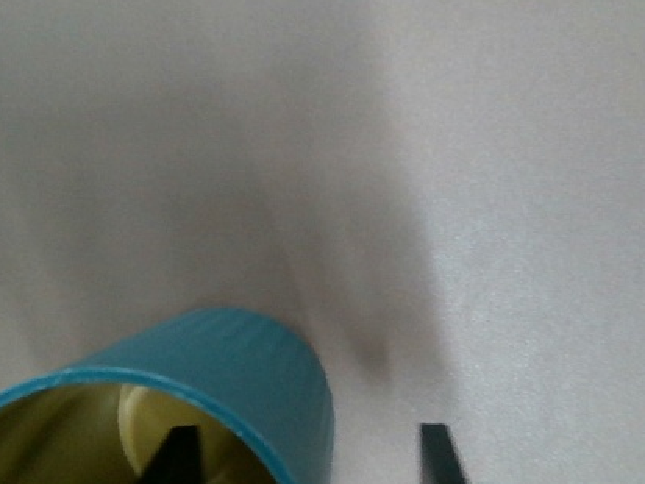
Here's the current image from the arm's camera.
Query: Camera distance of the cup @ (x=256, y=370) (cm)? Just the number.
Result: 15.0
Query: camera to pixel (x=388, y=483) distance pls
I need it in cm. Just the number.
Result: 20.7
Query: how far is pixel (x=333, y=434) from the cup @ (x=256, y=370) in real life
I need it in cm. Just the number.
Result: 6.3
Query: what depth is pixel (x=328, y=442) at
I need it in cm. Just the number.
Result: 18.1
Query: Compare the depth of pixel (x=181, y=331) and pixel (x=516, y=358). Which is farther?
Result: pixel (x=516, y=358)
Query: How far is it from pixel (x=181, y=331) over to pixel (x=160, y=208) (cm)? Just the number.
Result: 5.9
